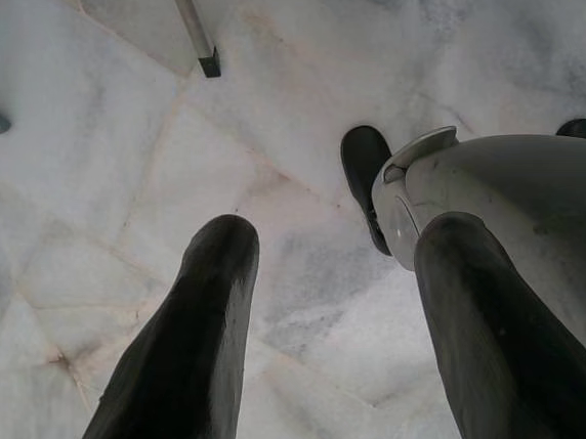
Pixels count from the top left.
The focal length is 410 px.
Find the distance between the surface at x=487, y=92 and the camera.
From the viewpoint of this photo, the surface at x=487, y=92 is 55.1 cm away.
